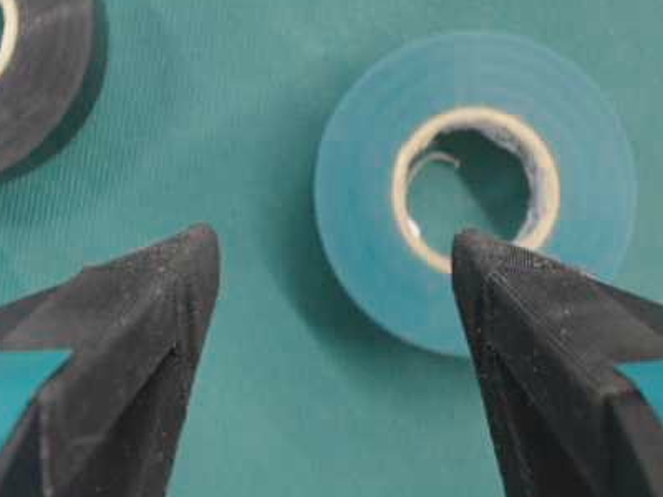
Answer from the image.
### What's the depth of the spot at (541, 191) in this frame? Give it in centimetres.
Roughly 23.4 cm from the viewpoint.

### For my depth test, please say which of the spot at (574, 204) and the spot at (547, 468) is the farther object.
Probably the spot at (574, 204).

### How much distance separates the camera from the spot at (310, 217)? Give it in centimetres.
Roughly 25.0 cm from the viewpoint.

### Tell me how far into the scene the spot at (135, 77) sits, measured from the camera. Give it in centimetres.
Somewhere near 24.9 cm.

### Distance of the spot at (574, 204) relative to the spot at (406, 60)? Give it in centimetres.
Roughly 4.9 cm.

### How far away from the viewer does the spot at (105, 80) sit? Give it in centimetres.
The spot at (105, 80) sits about 24.9 cm away.

